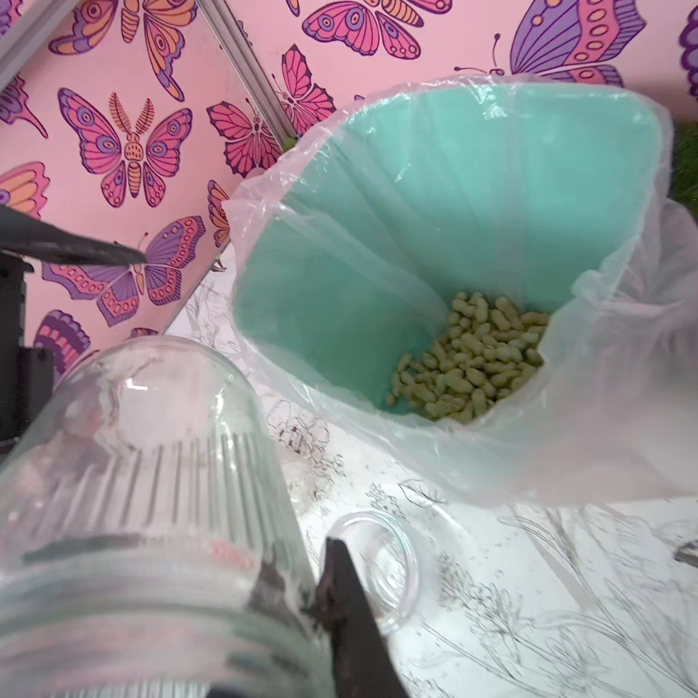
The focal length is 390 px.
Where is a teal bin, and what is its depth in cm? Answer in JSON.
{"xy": [494, 187], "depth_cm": 29.8}
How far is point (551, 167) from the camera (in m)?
0.256
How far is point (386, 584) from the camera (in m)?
0.386
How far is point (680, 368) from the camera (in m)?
0.155
